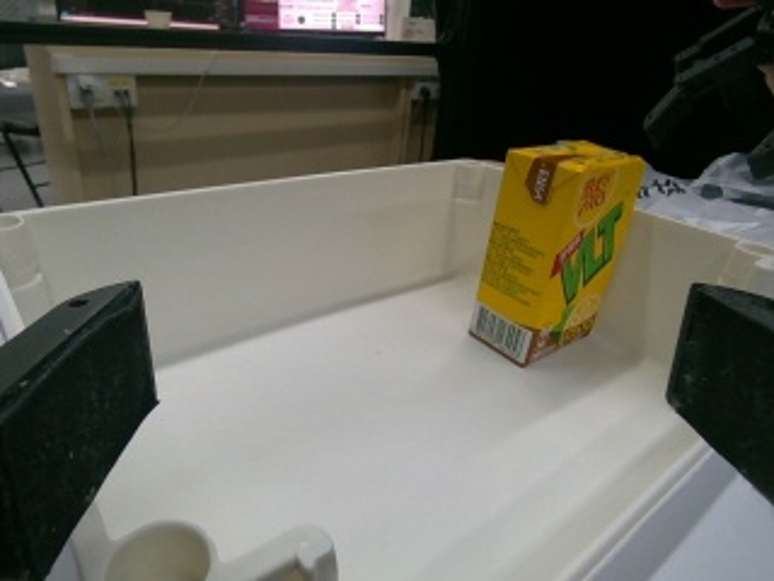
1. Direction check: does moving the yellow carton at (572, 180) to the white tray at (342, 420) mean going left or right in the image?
Left.
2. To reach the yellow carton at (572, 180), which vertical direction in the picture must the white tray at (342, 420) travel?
Up.
